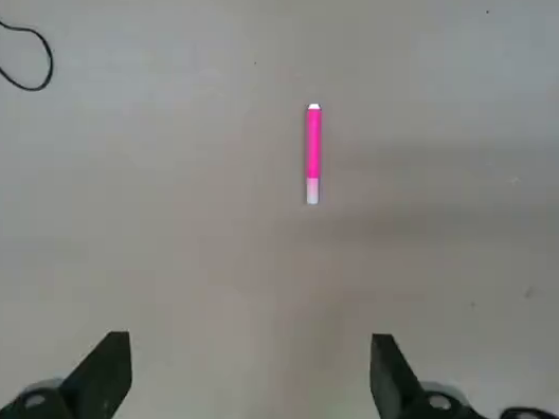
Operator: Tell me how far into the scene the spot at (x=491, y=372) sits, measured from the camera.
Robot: 0.641m
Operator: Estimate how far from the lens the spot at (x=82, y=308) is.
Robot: 0.610m
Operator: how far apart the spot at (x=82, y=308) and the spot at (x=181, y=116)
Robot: 0.325m
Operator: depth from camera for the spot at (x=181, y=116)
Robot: 0.544m
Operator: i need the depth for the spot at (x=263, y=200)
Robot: 0.572m
